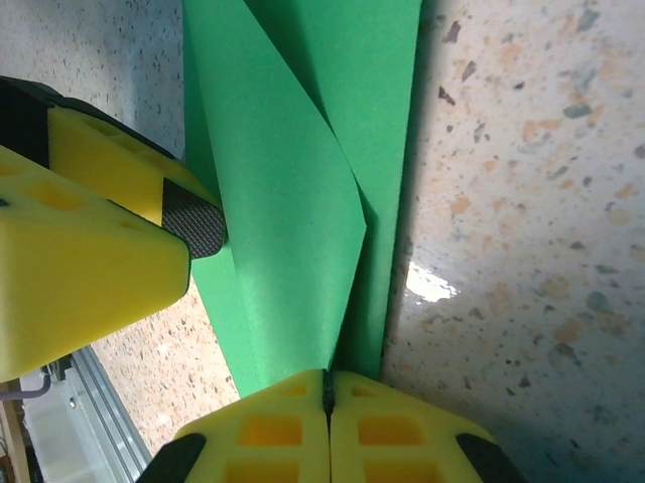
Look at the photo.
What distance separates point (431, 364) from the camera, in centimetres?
8 centimetres.

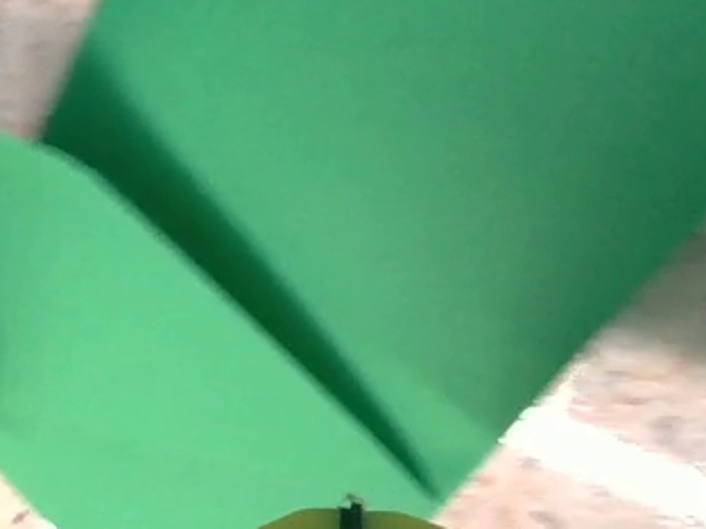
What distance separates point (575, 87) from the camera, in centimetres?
11 centimetres.

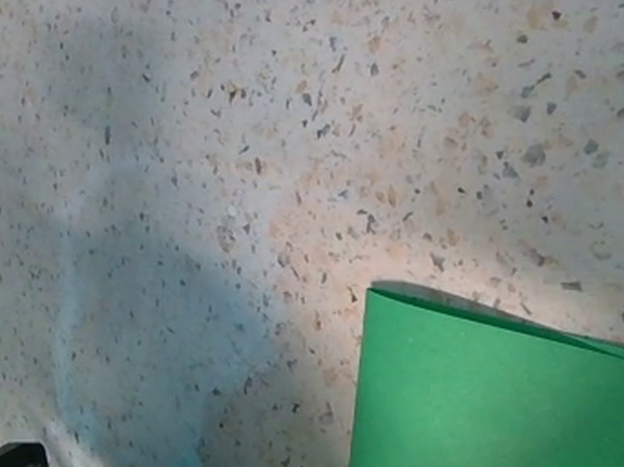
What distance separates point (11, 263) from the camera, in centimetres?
28 centimetres.

